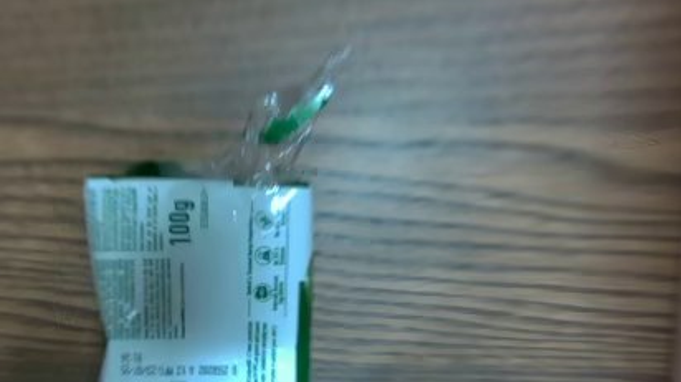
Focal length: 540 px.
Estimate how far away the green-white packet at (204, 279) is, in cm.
13.2
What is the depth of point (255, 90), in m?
0.155
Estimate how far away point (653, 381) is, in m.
0.162
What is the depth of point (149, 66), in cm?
15.4
